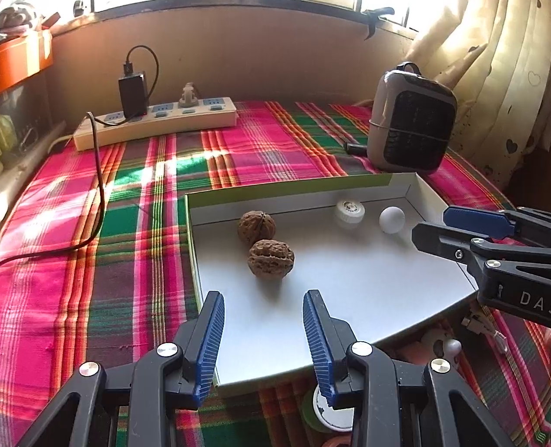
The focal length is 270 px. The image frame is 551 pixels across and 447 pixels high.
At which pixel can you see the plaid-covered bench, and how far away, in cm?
(89, 282), 17.0 cm

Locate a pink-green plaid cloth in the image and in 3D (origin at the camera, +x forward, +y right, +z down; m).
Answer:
(141,213), at (0.230, -0.126, -0.010)

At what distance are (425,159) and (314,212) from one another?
0.186 metres

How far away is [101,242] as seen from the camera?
19.8 cm

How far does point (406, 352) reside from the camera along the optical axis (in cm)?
13.8

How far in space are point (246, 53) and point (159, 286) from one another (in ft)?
1.547

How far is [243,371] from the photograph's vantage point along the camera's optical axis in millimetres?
142

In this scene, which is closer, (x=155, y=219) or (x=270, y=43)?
(x=155, y=219)

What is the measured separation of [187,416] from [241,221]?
0.140m

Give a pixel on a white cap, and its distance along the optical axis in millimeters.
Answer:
(350, 209), 230 millimeters

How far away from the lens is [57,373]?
11.3cm

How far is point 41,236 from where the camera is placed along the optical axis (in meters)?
0.191

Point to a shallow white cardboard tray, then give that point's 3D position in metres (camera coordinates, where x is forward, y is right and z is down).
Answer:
(350, 282), at (0.197, 0.058, 0.045)

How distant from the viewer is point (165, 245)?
20.5 cm

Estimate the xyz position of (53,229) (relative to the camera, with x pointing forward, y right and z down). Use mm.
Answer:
(200, -220, 4)

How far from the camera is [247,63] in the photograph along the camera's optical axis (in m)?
0.466

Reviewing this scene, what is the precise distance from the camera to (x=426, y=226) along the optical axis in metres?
0.144

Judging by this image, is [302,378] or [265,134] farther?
[265,134]

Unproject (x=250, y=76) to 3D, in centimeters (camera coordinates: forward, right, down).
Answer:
(48.5, -4.8, -29.9)

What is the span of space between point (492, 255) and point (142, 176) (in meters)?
0.316

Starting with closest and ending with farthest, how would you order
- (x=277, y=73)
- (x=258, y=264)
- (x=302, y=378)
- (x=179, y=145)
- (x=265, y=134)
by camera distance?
(x=302, y=378)
(x=258, y=264)
(x=179, y=145)
(x=265, y=134)
(x=277, y=73)
